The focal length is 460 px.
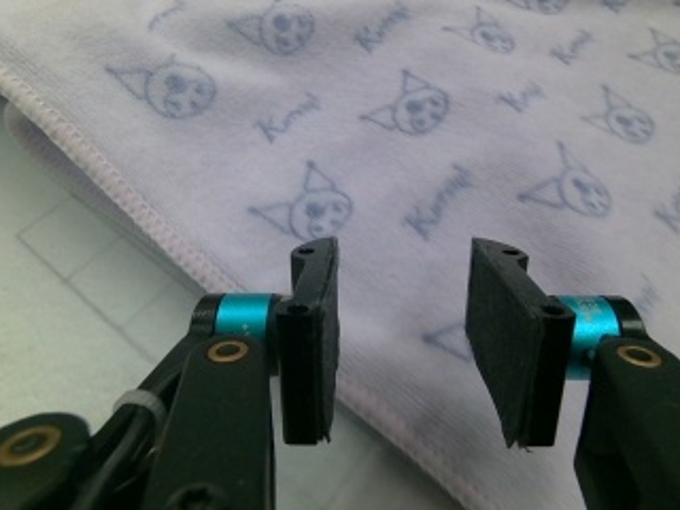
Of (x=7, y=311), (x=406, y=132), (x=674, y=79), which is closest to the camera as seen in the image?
(x=7, y=311)

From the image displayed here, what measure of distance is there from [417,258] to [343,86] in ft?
0.247

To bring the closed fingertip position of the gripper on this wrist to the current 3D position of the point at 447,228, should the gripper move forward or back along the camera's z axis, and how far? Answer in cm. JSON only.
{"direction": "forward", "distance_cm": 1.9}

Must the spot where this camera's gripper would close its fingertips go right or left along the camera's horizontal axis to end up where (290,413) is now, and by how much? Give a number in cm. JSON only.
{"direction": "left", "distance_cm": 2.2}

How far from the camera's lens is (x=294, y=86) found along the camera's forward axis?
0.161 meters

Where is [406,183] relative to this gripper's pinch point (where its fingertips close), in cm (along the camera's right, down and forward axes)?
(0.6, -2.9, 2.9)

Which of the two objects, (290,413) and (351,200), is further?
(351,200)

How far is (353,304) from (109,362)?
6.6 centimetres

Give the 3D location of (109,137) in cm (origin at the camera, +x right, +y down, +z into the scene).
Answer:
(-6.2, -3.2, 12.6)

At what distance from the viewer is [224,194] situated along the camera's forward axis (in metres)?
0.128

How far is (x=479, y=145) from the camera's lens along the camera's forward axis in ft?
0.510

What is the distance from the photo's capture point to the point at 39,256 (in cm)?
13.7

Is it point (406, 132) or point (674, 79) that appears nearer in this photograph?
point (406, 132)

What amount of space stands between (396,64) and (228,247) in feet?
0.331

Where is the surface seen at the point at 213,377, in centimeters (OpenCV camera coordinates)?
(-1.8, 1.7, 6.5)

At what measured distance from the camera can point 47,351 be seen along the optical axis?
123mm

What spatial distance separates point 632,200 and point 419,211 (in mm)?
77

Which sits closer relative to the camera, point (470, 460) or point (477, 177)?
point (470, 460)

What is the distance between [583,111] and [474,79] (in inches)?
1.73

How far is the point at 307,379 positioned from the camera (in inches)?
2.91

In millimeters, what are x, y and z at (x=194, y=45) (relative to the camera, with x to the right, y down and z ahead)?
(-49, -70, 157)

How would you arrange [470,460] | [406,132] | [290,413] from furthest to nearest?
[406,132] → [470,460] → [290,413]

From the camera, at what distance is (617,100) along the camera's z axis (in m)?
0.179

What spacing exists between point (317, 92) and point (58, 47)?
79 mm

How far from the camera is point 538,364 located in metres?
0.070

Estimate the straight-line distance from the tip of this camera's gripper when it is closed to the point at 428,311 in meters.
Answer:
0.010

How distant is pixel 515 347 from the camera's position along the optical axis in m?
0.077
